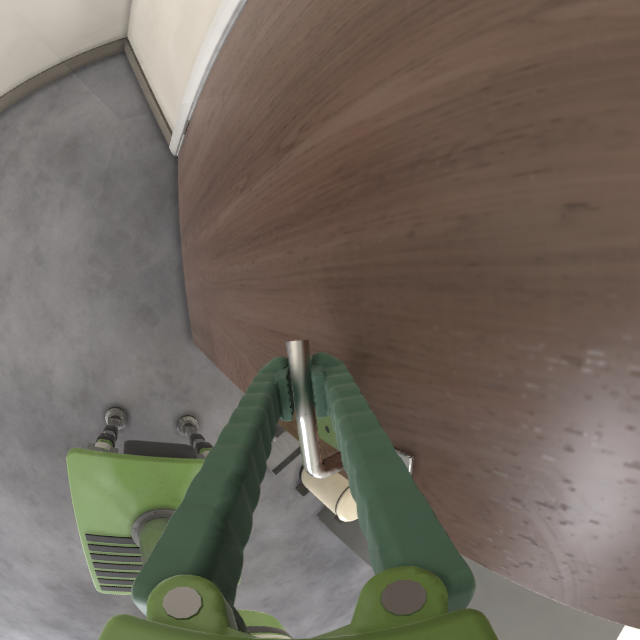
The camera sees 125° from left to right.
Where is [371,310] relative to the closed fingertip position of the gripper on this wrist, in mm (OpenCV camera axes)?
(53, -56, -8)

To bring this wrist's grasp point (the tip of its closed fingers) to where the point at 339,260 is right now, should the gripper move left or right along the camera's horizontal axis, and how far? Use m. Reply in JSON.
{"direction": "right", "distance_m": 0.030}

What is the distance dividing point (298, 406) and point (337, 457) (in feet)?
0.23

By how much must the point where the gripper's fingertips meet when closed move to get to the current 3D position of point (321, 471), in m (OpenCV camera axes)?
(0.015, 0.075, -0.009)

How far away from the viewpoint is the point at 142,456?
1.923 ft

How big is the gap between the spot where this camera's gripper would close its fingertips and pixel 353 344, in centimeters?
5.3

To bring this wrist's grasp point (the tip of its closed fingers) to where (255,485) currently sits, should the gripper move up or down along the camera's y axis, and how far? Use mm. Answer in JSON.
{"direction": "down", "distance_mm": 21}

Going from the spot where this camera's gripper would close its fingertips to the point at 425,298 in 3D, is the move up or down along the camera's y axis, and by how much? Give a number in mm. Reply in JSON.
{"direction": "up", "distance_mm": 62}

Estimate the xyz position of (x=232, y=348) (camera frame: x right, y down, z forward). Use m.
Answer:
(-0.179, 0.058, 0.581)

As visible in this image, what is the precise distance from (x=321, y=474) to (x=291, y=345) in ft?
0.37

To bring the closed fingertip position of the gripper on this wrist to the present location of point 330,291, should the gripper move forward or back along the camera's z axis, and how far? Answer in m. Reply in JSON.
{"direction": "forward", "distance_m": 0.033}

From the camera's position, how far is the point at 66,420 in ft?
2.68

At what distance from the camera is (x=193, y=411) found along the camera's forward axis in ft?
3.70

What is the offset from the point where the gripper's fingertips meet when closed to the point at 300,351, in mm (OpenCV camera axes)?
(0, -26, -20)

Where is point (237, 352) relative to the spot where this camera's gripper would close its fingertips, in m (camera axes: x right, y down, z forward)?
(-0.146, 0.015, 0.326)

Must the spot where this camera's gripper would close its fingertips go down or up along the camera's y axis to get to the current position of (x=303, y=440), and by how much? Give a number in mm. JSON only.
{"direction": "down", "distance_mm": 43}

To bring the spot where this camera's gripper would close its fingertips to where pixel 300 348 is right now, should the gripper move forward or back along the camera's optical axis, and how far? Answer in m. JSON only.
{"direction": "back", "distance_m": 0.020}

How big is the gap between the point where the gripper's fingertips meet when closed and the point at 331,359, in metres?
0.03

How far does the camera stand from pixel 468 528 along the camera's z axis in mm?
160
